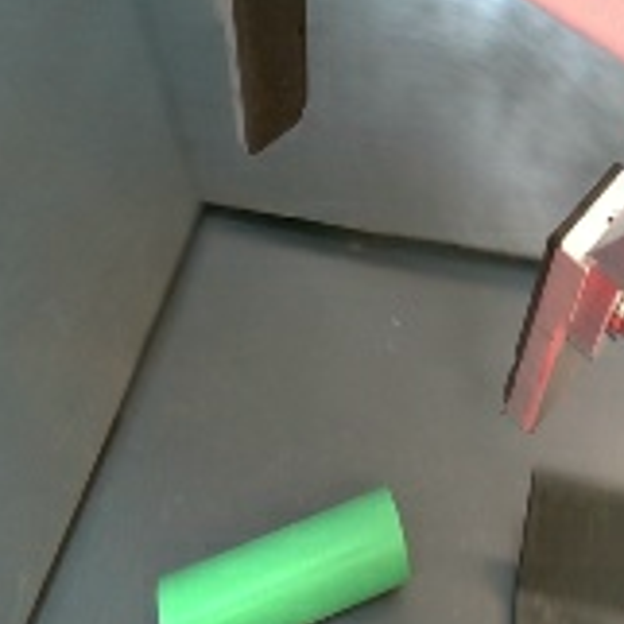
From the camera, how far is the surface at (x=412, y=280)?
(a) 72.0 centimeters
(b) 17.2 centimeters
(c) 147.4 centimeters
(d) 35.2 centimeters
d
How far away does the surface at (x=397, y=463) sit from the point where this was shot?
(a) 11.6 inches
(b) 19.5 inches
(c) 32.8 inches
a
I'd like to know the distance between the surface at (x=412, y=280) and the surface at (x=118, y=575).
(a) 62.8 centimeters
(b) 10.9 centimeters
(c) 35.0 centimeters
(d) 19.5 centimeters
d
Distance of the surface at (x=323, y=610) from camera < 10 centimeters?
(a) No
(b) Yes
a
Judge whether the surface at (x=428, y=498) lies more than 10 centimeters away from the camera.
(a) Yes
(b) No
a
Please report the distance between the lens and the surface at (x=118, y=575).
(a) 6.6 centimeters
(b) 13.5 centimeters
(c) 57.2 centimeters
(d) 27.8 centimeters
d
